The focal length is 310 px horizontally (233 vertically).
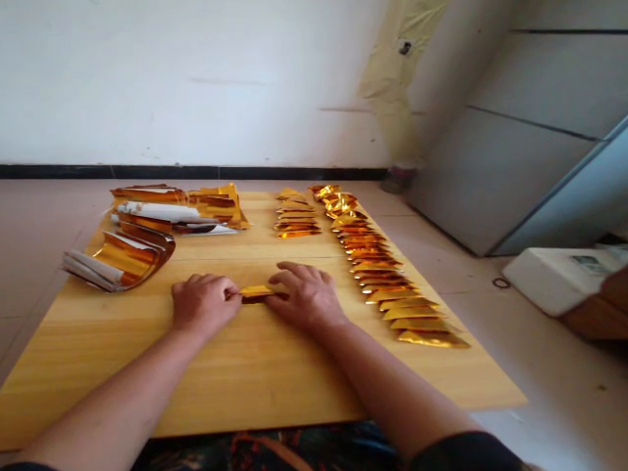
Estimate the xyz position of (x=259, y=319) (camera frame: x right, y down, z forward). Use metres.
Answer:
(-0.081, 0.159, 0.465)

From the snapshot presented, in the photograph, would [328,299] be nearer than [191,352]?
No

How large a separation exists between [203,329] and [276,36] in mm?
1668

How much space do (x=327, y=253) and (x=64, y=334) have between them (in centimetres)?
44.2

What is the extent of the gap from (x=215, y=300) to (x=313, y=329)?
0.133 m

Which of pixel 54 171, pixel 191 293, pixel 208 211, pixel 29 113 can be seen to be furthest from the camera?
pixel 54 171

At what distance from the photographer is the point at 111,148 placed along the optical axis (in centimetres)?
140.9

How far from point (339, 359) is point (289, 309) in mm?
93

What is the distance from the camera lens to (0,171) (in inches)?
54.38

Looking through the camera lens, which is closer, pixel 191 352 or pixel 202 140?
pixel 191 352

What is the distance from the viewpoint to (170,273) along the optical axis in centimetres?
49.8

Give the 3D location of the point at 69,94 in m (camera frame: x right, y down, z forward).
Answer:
(-1.130, -0.865, 1.144)

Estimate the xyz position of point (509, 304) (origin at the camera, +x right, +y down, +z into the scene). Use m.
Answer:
(0.720, 0.331, 1.406)

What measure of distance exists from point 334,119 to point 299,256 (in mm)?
1450

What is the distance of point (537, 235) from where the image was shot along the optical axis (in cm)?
156.9

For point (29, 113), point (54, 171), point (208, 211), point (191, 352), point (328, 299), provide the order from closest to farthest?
point (191, 352), point (328, 299), point (208, 211), point (29, 113), point (54, 171)

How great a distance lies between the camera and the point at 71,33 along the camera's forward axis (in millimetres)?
994

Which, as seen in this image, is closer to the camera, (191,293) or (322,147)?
(191,293)

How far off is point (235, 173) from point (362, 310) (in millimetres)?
1619

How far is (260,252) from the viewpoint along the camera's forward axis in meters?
0.584

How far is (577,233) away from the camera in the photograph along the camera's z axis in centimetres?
169.1

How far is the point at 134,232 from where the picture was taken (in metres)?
0.487

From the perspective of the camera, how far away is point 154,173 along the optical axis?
5.345ft
